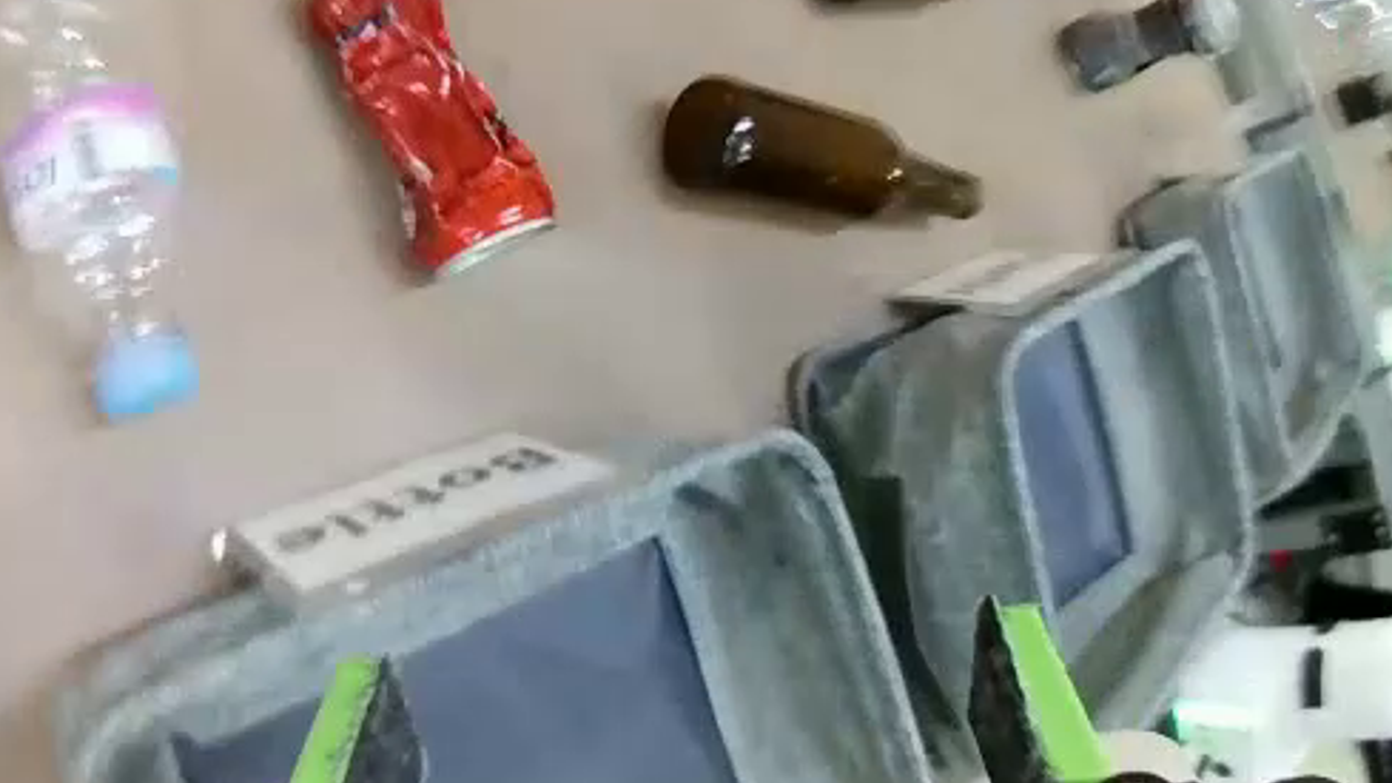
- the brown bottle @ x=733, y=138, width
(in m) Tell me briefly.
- Edge to edge, the brown bottle @ x=733, y=138 spans 0.045 m.
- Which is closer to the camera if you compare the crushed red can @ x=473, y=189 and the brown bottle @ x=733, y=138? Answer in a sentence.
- Between the crushed red can @ x=473, y=189 and the brown bottle @ x=733, y=138, the one closer to the camera is the crushed red can.
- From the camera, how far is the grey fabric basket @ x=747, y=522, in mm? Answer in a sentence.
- The camera sees the grey fabric basket @ x=747, y=522 at a depth of 417 mm.
